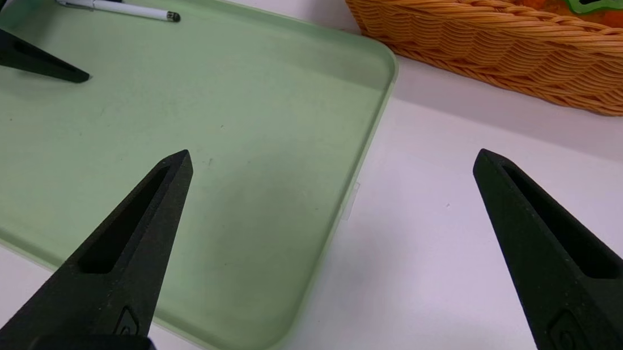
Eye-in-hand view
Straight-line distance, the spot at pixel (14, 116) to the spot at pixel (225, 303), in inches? 10in
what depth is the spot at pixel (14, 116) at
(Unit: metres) 0.31m
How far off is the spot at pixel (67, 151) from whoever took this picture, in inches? 11in
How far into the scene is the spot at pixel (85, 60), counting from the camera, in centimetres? 33cm
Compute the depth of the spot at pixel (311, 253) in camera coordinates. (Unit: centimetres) 25cm
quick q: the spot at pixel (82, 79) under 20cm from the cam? no
